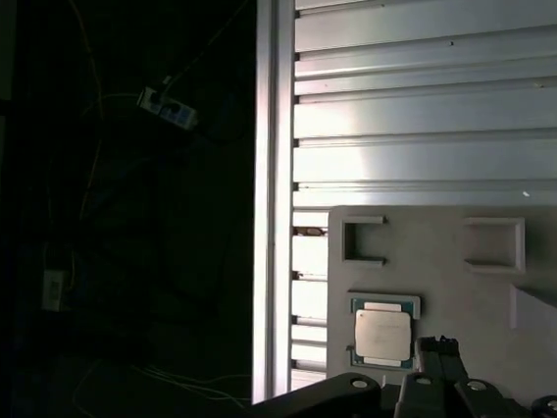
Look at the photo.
(1) Is the cpu at x=382, y=334 more than 2 ft from where the picture was taken? (yes/no)
Solution: no
(2) From the camera's viewpoint, is the spot at pixel x=190, y=184 closer in than the spot at pixel x=366, y=2? (yes/no)
Solution: no
(3) Looking at this photo, what's the depth of the spot at pixel x=418, y=397?
Solution: 0.3 ft
(4) Guess how far the spot at pixel x=239, y=50 is from the lens.
Solution: 4.0 ft
(5) Give me the depth of the spot at pixel x=215, y=378.
Solution: 4.0 ft
(6) Estimate depth: the spot at pixel x=250, y=140.
Solution: 3.9 ft
(7) How much distance separates the camera from the spot at pixel x=213, y=150?
Solution: 4.1 ft
(8) What is the direct line distance between the cpu at x=382, y=334 and the spot at pixel x=250, y=140?
Solution: 3.2 ft
